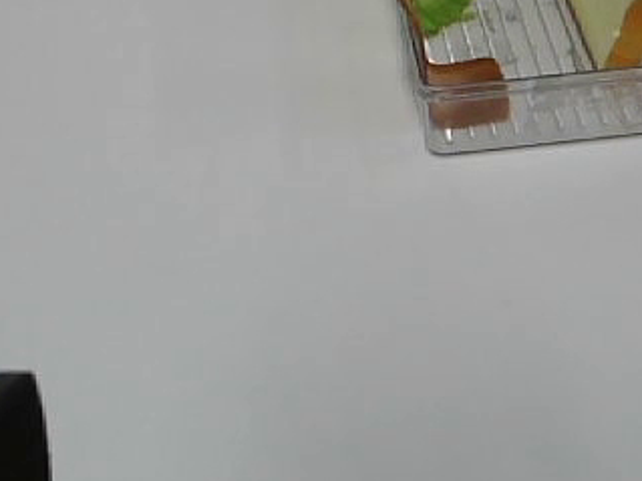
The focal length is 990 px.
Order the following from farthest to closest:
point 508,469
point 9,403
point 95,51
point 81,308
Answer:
point 95,51, point 81,308, point 508,469, point 9,403

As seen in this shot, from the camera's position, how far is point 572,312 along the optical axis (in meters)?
0.415

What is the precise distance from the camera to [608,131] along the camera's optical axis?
46.7 cm

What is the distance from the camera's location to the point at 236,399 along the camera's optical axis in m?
0.399

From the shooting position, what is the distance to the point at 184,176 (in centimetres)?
47.0

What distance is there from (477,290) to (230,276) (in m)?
0.107

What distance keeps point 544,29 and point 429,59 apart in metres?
0.066

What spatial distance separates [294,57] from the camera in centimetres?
51.6

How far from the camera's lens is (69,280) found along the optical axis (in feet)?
1.433

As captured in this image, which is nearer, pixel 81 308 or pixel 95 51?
pixel 81 308

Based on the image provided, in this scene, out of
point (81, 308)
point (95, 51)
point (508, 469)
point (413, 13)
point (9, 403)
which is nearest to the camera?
point (9, 403)

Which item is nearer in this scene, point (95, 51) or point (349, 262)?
point (349, 262)

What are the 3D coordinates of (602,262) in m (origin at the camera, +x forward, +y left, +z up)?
(0.429, -0.123, -0.010)

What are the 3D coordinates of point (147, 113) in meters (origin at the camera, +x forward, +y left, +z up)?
(0.496, 0.086, 0.063)

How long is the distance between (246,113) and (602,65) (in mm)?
179

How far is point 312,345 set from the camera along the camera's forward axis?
1.350 ft

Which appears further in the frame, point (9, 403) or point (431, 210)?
point (431, 210)

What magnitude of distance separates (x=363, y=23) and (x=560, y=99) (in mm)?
133

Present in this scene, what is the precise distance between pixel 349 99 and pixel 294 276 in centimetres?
11.1

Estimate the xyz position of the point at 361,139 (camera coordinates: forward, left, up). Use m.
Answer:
(0.479, -0.020, 0.049)

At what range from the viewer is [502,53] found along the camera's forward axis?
20.12 inches

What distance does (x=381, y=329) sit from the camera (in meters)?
0.415

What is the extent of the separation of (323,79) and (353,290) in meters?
0.132
